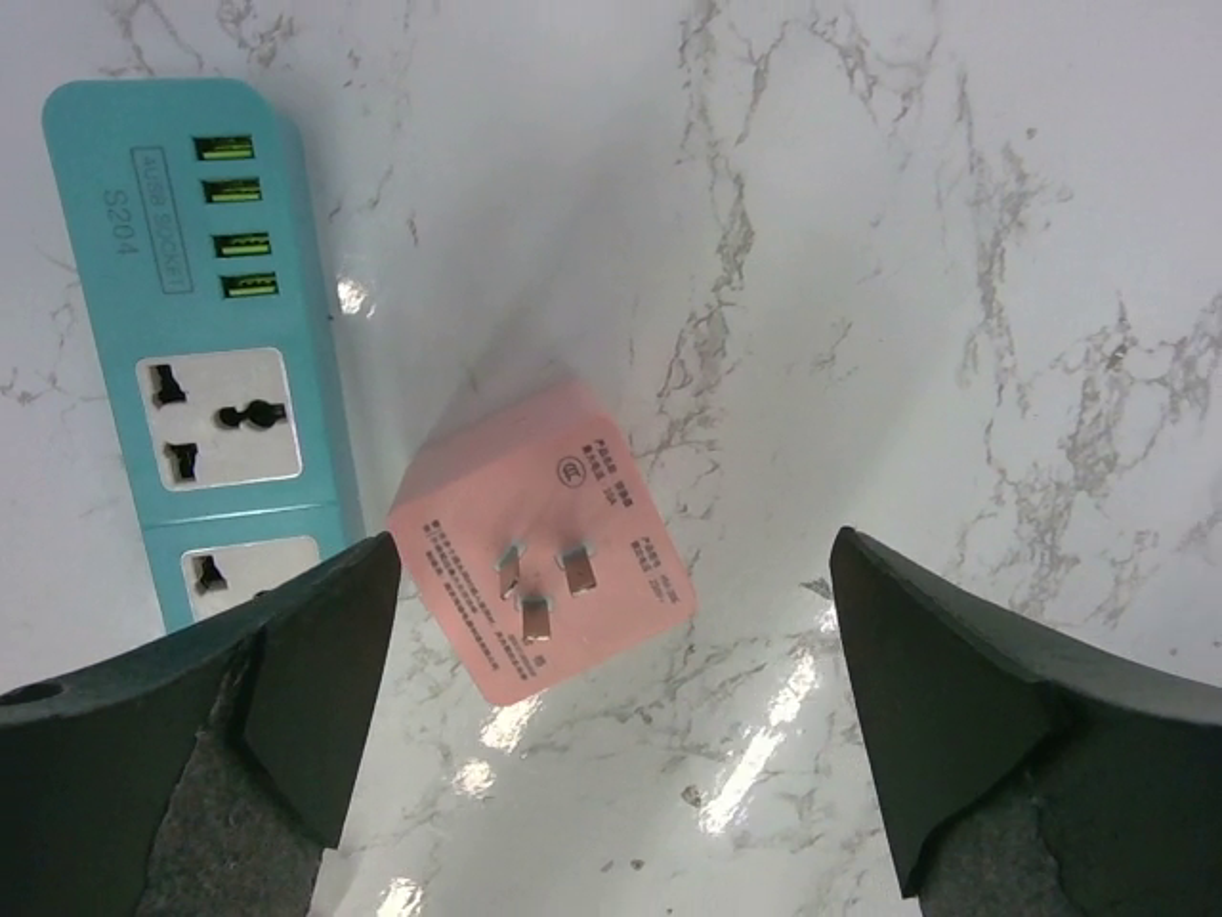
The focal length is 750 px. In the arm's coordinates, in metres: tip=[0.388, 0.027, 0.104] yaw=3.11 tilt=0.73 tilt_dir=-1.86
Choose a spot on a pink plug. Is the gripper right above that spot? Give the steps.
Pink plug: pixel (543, 556)
Spot straight below the gripper: (586, 516)
Gap right in the image ≈ -0.011 m
Gap up in the image ≈ -0.009 m
Image right, in the arm's axes = (cos(yaw), sin(yaw)) = (cos(3.11), sin(3.11)) = (-1.000, 0.032)
Image up, in the arm's axes = (-sin(yaw), cos(yaw)) = (-0.032, -1.000)
Move = gap right × image right + gap up × image up = -0.011 × (-1.000, 0.032) + (-0.009) × (-0.032, -1.000) = (0.011, 0.009) m
New position = tip + move = (0.388, 0.027) + (0.011, 0.009) = (0.399, 0.036) m
Distance to move = √(0.011² + 0.009²) = 0.014 m
Lined up (within 0.02 m)? 0.014 < 0.02, so yes
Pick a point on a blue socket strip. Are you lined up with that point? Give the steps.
Blue socket strip: pixel (201, 342)
Spot straight below the gripper: (586, 516)
Gap right in the image ≈ -0.089 m
Gap up in the image ≈ 0.042 m
Image right, in the arm's axes = (cos(yaw), sin(yaw)) = (cos(3.11), sin(3.11)) = (-1.000, 0.032)
Image up, in the arm's axes = (-sin(yaw), cos(yaw)) = (-0.032, -1.000)
Move = gap right × image right + gap up × image up = -0.089 × (-1.000, 0.032) + 0.042 × (-0.032, -1.000) = (0.088, -0.045) m
New position = tip + move = (0.388, 0.027) + (0.088, -0.045) = (0.476, -0.018) m
Distance to move = √(0.088² + (-0.045)²) = 0.099 m
Lined up (within 0.02 m)? 0.099 ≥ 0.02, so no
